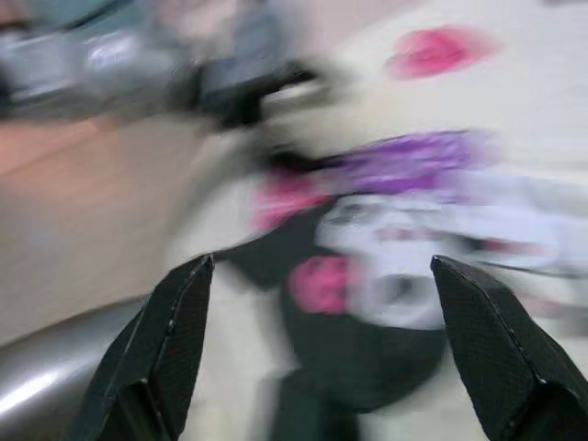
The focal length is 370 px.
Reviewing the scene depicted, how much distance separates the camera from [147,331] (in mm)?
74

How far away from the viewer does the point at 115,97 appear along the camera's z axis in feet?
0.920

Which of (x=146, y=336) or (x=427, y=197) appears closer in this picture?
(x=146, y=336)

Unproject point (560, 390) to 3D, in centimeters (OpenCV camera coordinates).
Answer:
(4.5, 3.0, 6.2)

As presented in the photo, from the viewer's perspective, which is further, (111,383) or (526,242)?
(526,242)

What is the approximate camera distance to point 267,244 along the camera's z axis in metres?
0.279

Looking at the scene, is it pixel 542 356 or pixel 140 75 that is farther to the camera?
pixel 140 75

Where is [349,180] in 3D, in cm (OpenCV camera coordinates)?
(4.1, -2.5, 27.6)

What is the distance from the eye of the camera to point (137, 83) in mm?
272

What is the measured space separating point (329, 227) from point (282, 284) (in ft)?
0.168

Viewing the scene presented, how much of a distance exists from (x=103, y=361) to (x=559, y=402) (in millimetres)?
82

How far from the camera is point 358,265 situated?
238 mm

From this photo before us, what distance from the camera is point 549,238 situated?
22.4 centimetres

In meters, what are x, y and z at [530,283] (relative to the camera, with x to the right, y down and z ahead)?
(0.136, 0.040, 0.212)

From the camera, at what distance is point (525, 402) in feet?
0.224

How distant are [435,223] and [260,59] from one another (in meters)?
0.162

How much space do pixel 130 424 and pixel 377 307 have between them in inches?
6.87

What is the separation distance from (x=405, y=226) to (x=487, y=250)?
50 millimetres

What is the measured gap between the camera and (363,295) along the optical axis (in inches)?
8.90

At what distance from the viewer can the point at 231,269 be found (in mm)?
283

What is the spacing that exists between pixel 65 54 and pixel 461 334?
29.8 centimetres
